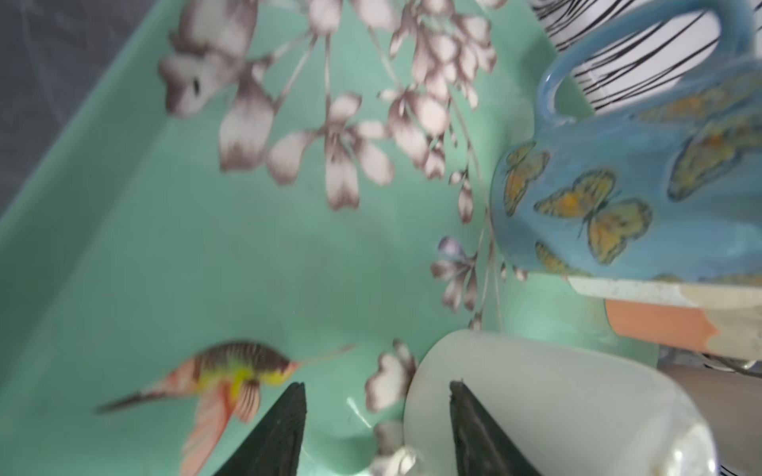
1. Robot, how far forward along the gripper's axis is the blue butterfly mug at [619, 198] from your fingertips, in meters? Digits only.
0.048
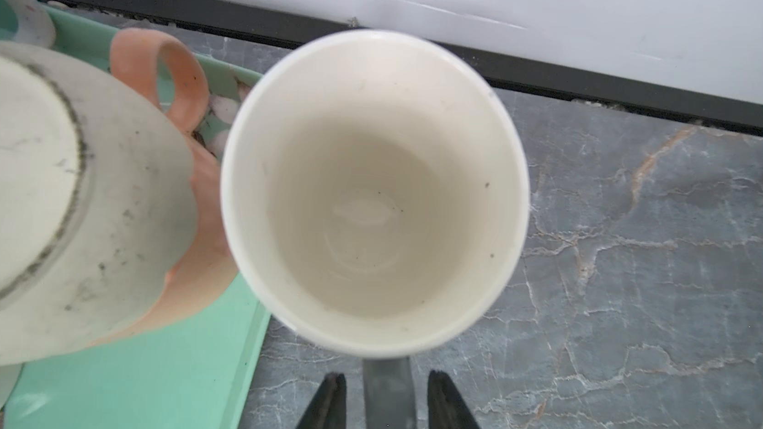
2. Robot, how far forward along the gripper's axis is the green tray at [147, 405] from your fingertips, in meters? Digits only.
0.031
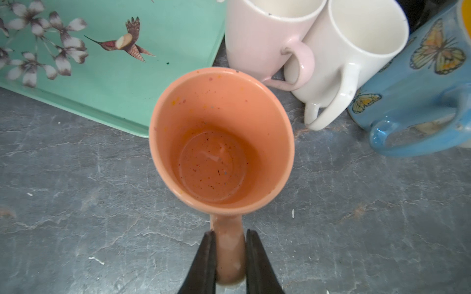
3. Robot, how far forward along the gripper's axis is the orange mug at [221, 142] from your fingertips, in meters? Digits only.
0.088
